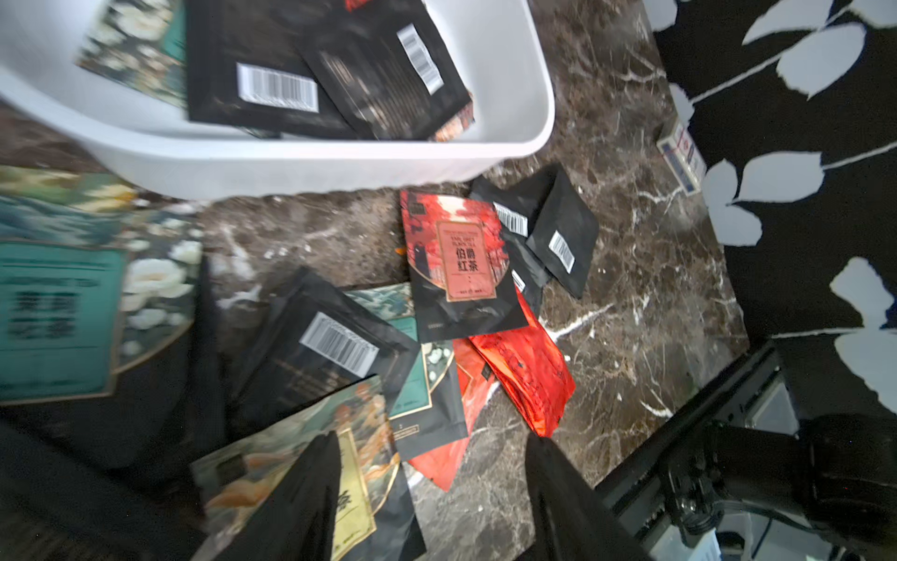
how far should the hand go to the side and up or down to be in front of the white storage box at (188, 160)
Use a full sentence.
The horizontal and vertical correction to target the white storage box at (188, 160) is 7.7 cm to the left and 7.3 cm up.

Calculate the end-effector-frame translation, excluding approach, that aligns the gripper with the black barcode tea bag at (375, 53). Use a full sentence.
In its own frame, the gripper should go toward the black barcode tea bag at (375, 53) by 3.9 cm to the left and 11.3 cm up.

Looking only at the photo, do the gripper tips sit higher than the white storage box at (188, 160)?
No.

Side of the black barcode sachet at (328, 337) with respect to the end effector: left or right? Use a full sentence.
Aligning the TCP with the black barcode sachet at (328, 337) requires a shift to the left.

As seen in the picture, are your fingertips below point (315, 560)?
No.

